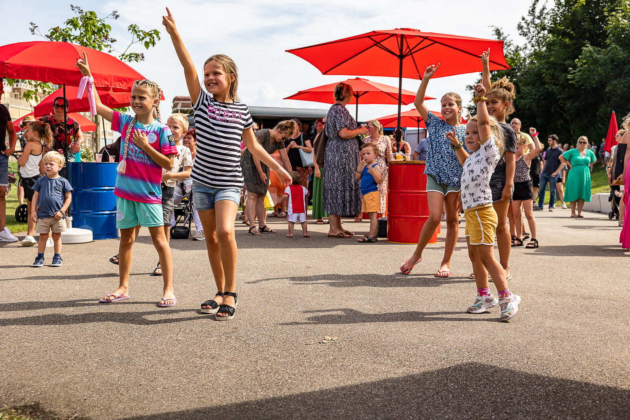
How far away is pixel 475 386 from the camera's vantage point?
9.49ft

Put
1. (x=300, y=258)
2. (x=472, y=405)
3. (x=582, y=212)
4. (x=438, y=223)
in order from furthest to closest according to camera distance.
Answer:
(x=582, y=212) > (x=300, y=258) > (x=438, y=223) > (x=472, y=405)

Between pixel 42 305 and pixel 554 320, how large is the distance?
4062 mm

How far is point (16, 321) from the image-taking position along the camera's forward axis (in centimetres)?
404

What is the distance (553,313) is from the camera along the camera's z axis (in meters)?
4.45

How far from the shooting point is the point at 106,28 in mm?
16969

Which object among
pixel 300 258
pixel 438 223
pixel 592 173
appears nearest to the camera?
pixel 438 223

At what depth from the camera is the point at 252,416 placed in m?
2.55

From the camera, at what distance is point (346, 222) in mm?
12273

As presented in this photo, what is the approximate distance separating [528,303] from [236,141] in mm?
2826

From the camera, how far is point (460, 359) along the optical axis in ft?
10.9

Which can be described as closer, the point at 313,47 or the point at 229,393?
the point at 229,393

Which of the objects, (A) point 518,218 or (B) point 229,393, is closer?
(B) point 229,393

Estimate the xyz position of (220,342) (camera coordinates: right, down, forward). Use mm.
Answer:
(-619, 866, 3607)

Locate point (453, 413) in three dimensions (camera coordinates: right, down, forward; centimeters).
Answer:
(65, 95, 258)

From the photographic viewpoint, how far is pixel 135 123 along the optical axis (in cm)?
468

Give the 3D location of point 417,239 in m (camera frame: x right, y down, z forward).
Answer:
(1.55, 0.45, 8.38)

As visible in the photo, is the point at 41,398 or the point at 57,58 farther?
the point at 57,58

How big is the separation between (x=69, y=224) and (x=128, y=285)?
3.60m

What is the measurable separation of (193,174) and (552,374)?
2.84m

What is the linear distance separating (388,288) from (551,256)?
3.30 metres

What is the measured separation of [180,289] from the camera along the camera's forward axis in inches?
203

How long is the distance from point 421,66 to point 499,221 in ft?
19.2
